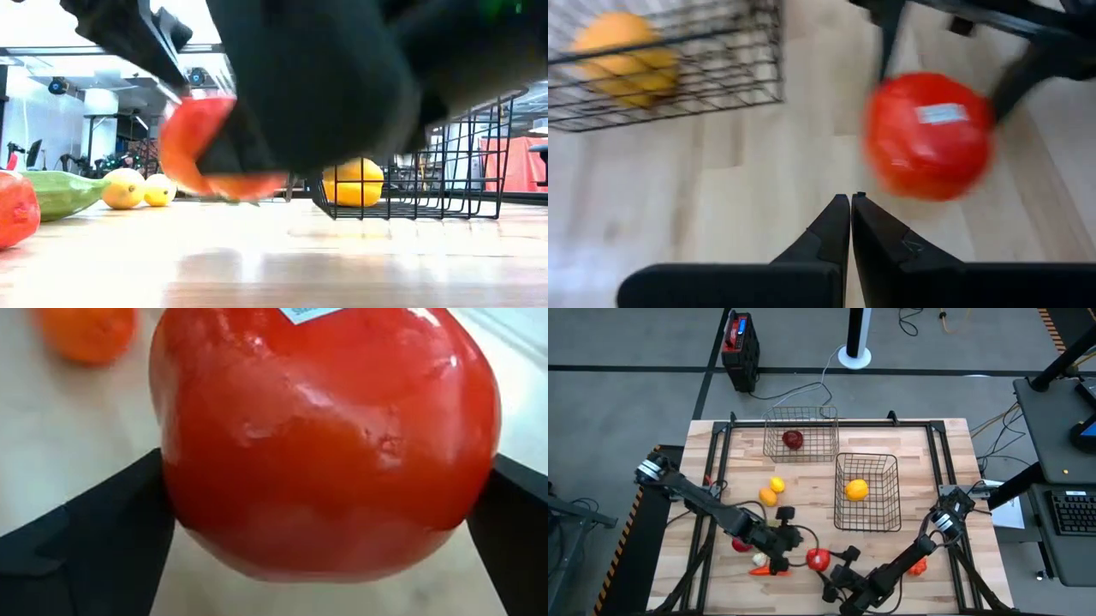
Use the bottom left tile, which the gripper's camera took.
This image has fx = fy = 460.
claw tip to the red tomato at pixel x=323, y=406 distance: 3.7 centimetres.
